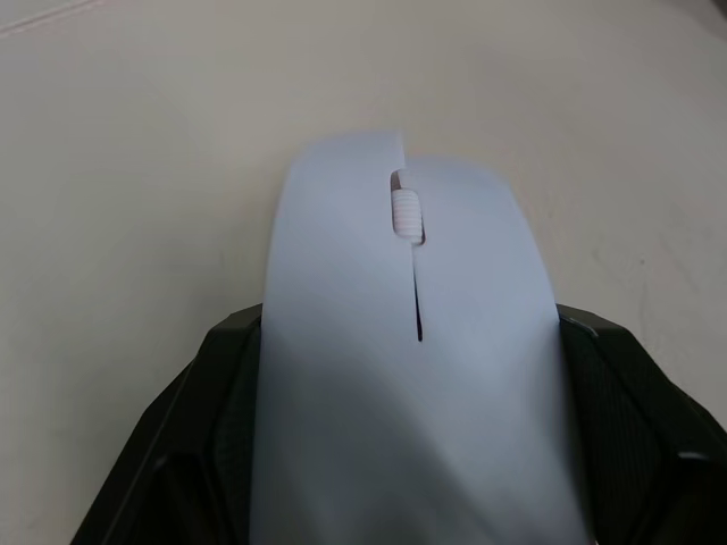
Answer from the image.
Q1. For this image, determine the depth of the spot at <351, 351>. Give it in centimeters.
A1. 7.5

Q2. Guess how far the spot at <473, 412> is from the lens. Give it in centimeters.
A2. 7.2

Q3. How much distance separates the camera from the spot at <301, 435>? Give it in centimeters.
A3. 7.2

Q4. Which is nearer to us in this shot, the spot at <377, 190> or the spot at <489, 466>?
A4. spot at <489, 466>

